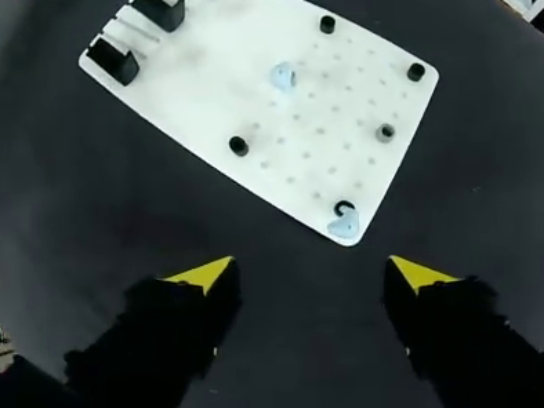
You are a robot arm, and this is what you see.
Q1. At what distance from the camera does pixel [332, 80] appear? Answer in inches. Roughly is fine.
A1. 8

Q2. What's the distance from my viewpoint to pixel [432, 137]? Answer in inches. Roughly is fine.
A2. 8

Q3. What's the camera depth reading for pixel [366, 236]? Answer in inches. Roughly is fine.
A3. 8

